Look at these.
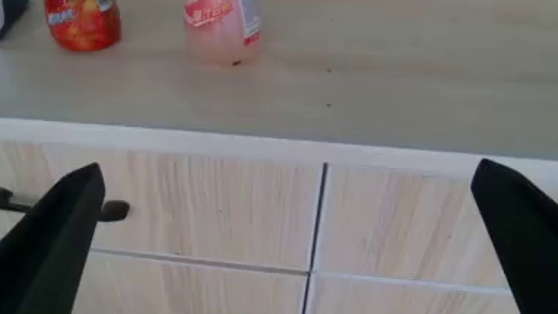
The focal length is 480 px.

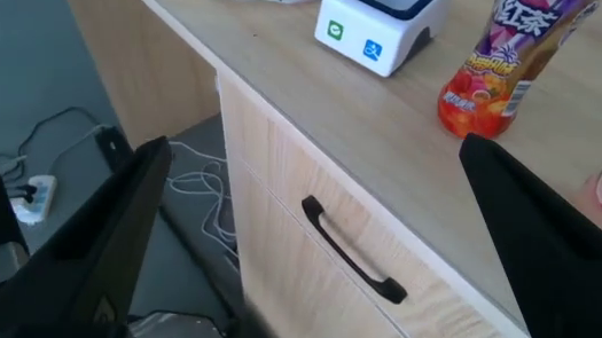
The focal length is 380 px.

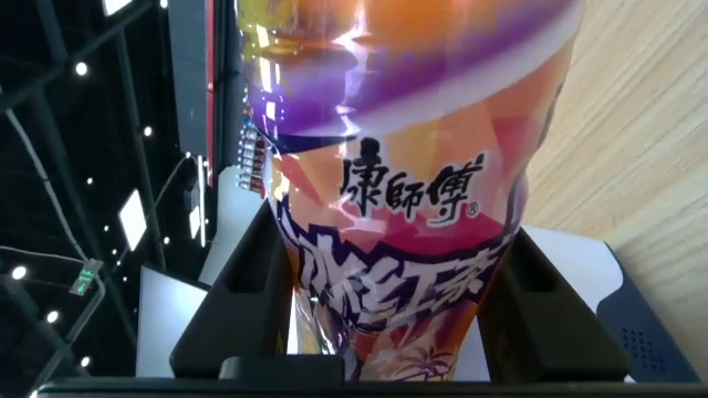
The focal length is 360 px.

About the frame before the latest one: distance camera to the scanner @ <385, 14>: 13.5 inches
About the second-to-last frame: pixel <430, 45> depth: 16.6 inches
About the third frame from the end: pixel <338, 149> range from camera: 13.8 inches
